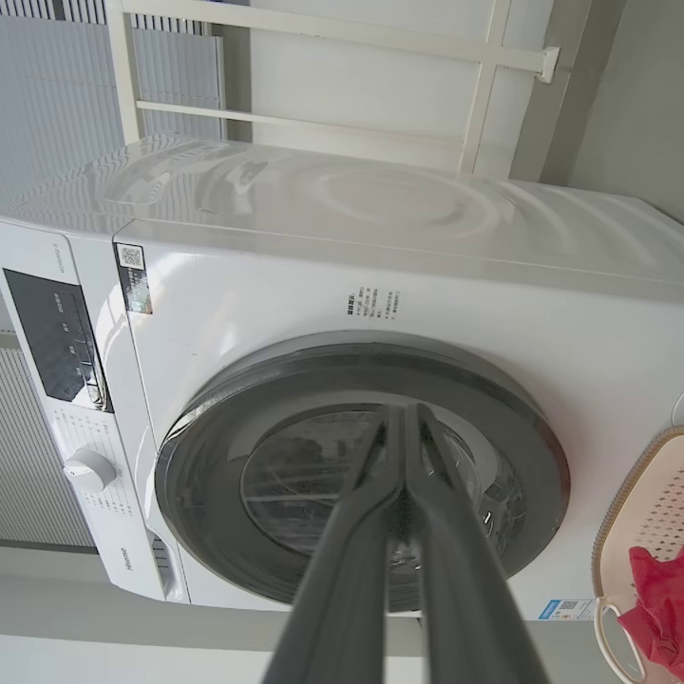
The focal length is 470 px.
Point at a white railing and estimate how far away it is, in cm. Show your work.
Location: (484, 50)
Edge pixels: (117, 86), (491, 86)
Size in the image = 491 - 117 = 374 px
Actual size ≈ 75.8 cm
Depth = focal length · actual size / size in the image = 470 · 75.8 / 374 = 95.3 cm
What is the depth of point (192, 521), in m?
0.532
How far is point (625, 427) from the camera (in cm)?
49.6
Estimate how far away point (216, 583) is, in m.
0.662
